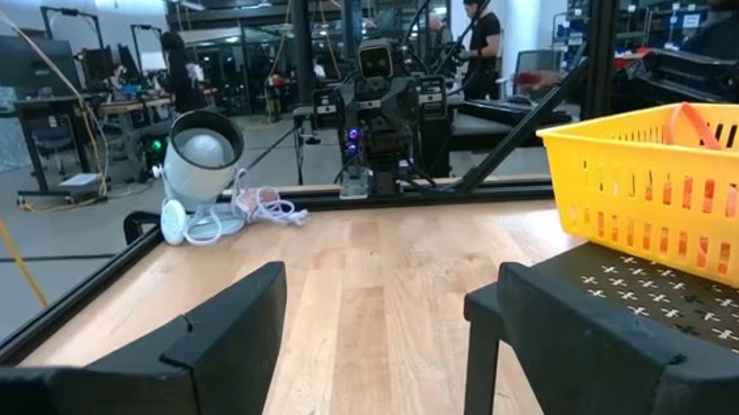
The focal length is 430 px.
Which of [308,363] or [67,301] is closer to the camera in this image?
[308,363]

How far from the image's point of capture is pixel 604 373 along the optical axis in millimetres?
70

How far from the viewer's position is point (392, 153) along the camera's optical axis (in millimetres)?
752

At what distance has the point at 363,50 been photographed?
1.893ft

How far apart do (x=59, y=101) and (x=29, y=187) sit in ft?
3.252

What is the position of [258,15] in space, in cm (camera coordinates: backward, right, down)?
(-516.9, -137.9, -239.3)

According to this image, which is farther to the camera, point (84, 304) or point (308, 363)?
point (84, 304)

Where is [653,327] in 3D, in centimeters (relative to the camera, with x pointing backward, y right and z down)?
(-7.1, 4.7, 2.0)

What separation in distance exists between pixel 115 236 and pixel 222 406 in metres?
3.515

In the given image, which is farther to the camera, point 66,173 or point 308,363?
point 66,173

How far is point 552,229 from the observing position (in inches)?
24.74

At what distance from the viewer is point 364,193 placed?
30.75 inches

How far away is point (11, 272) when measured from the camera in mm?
2540

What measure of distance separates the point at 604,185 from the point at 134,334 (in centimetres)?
44.3

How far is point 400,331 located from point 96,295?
1.225ft

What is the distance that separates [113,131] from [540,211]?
16.042ft

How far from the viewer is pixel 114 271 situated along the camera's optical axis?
1.783 ft

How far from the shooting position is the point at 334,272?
1.761 feet

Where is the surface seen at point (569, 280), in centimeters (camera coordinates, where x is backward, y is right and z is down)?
(-19.2, 8.9, 3.3)

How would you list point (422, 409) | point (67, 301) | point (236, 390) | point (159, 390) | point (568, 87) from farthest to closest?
point (568, 87) > point (67, 301) > point (422, 409) > point (236, 390) > point (159, 390)

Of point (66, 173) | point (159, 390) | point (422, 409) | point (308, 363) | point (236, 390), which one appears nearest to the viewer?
point (159, 390)

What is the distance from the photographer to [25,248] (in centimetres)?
291.8

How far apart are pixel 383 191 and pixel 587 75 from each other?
1.276ft
